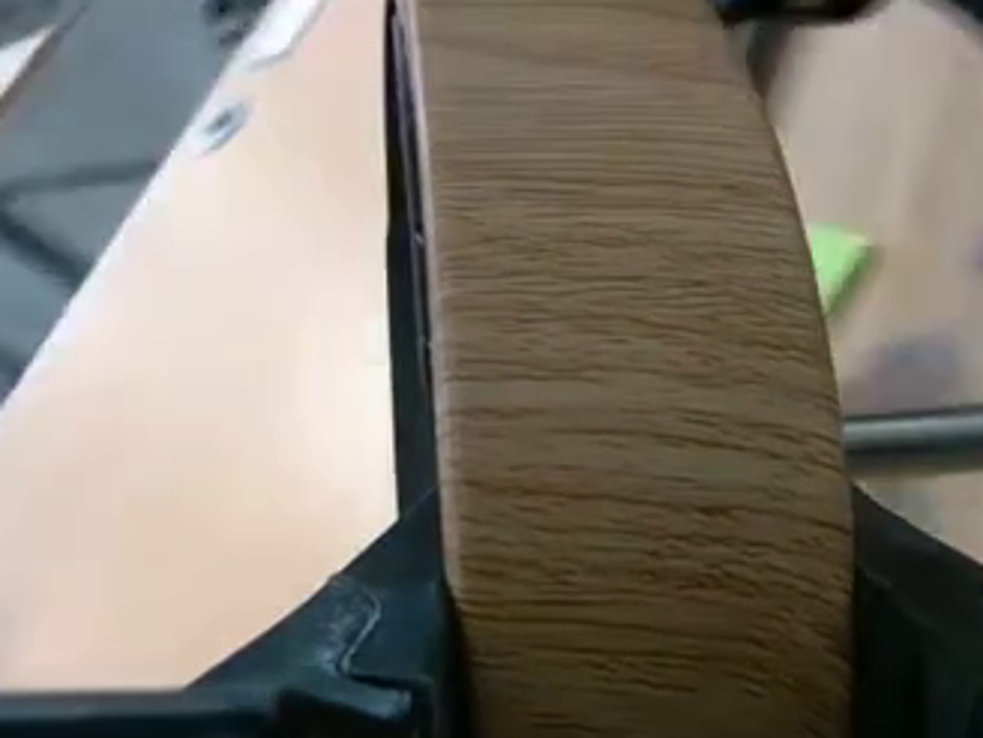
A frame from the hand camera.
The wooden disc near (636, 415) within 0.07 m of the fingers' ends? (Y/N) Y
